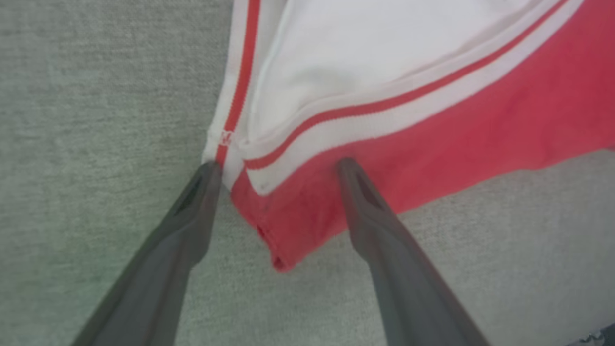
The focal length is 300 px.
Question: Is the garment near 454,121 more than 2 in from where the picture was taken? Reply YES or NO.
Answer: YES

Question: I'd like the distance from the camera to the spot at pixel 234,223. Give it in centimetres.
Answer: Roughly 10.4 cm

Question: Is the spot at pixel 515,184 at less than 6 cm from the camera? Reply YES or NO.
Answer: NO

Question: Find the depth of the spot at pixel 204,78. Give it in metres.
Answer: Roughly 0.092 m

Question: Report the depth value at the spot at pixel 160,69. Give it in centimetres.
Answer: Roughly 8.8 cm

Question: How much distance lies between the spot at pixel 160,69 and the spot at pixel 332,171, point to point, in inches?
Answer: Roughly 2.6 in

